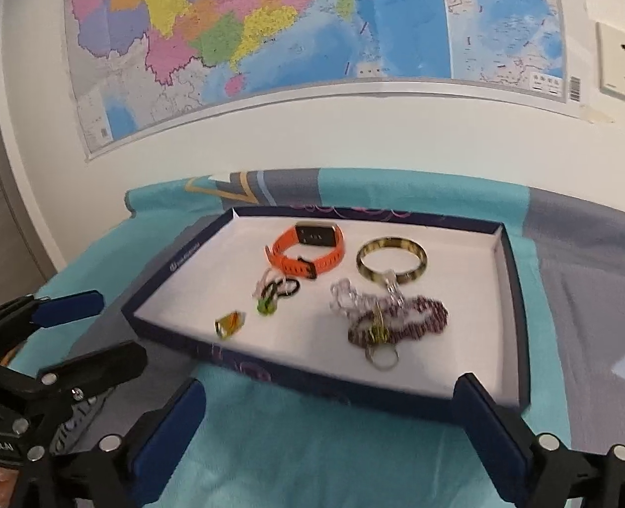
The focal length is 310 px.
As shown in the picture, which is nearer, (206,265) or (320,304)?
(320,304)

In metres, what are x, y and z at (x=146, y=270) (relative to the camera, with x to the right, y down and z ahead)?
(-0.203, 0.014, 0.333)

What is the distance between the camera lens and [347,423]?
0.491ft

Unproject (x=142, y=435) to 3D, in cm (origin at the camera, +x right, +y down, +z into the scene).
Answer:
(-4.8, 4.8, 6.4)

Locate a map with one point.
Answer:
(301, 27)

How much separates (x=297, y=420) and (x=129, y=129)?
23.65 inches

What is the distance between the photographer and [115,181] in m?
0.594

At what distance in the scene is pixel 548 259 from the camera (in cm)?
22.9

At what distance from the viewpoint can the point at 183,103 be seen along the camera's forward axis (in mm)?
417

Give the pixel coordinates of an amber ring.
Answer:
[229, 325]

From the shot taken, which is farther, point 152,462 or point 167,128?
point 167,128

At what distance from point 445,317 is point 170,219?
0.441 meters

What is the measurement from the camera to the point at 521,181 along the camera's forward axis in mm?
287

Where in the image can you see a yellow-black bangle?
[393, 260]

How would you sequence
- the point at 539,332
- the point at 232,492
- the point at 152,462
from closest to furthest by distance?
the point at 152,462 < the point at 232,492 < the point at 539,332

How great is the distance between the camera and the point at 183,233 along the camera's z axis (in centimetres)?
39.5

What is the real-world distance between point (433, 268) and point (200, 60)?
42.1 cm

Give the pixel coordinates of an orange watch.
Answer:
(308, 250)

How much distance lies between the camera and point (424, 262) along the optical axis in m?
0.242

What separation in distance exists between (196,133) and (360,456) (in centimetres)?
47.9

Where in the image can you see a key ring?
[380, 333]

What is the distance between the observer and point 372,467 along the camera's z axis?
12.5 centimetres
